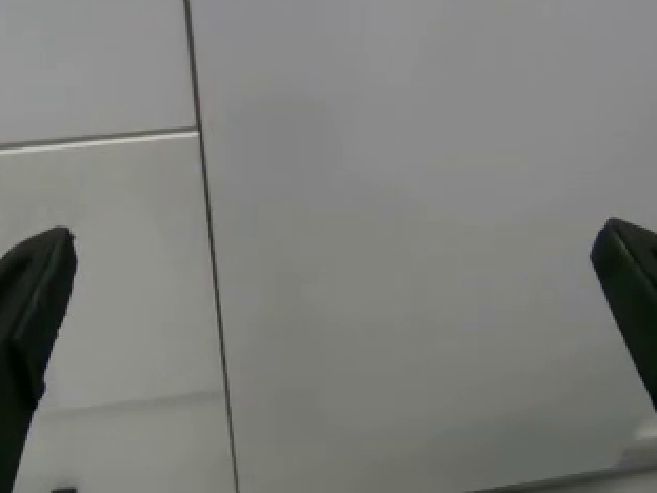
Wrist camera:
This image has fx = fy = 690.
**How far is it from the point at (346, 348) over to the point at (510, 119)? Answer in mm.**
201

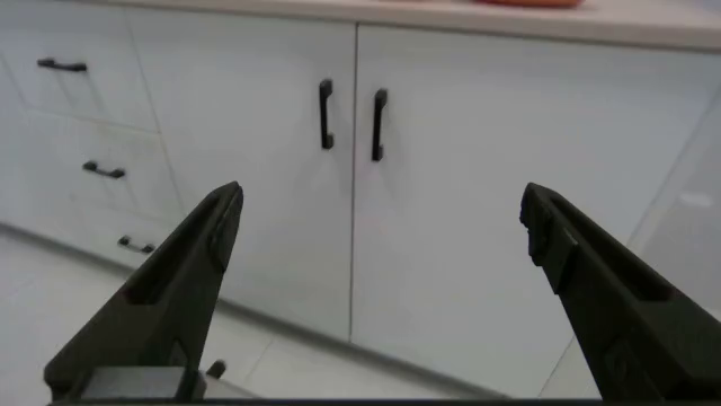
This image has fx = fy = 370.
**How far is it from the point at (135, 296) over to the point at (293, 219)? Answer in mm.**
598

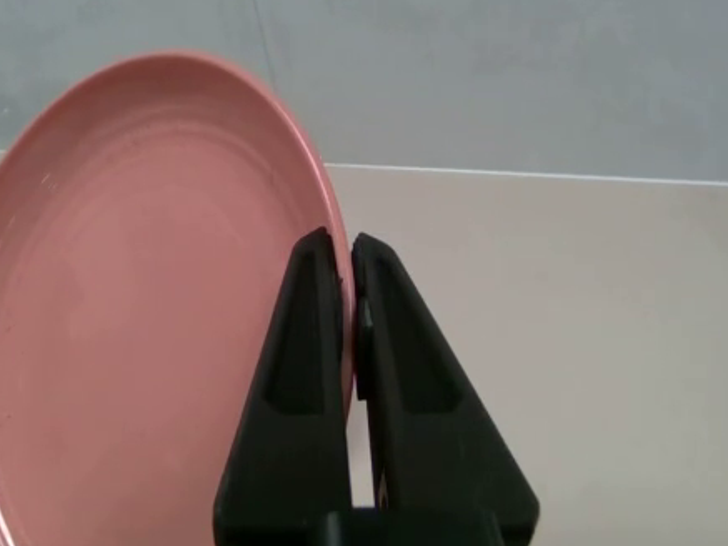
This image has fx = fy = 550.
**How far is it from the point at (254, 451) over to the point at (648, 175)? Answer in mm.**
707

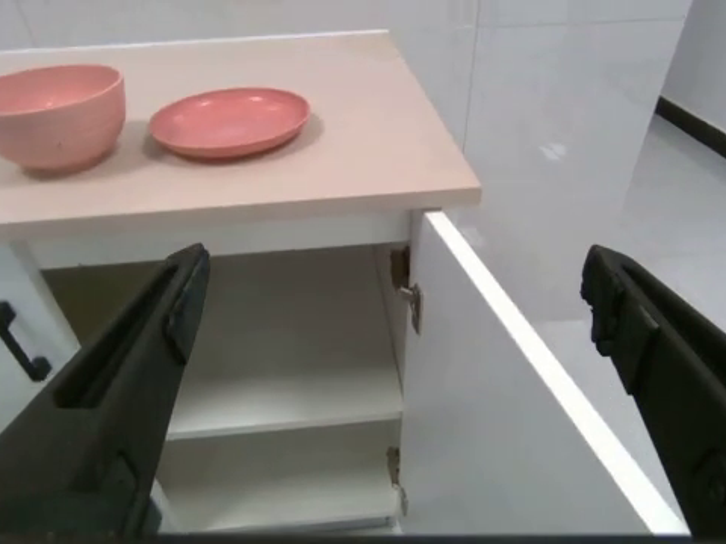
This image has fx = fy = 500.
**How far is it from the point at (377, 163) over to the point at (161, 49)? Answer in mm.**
597

